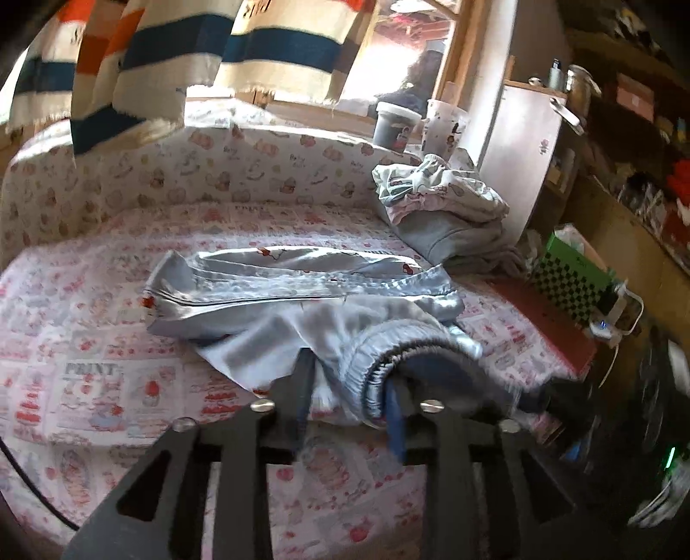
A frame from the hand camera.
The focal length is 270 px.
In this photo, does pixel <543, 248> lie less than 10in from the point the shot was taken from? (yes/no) no
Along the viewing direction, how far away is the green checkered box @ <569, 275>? 17.0in
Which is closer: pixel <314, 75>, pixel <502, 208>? pixel <314, 75>
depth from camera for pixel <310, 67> 12.2in
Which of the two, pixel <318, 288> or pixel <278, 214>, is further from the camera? pixel <278, 214>
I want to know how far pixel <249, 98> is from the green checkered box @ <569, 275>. 32.0in
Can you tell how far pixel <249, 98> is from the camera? 18.0in
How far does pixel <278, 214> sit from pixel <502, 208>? 17.1in
